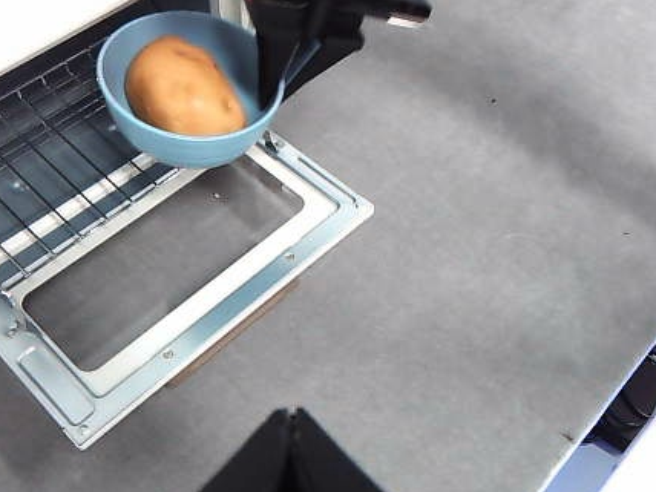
Prompt: From the wrist camera, does the blue bowl at (x=189, y=150) show up left or right of the gripper?
Response: left

Prompt: Estimate how far from the lens the blue bowl at (x=189, y=150) is. In cm, please. No need to be exact.
Response: 48 cm

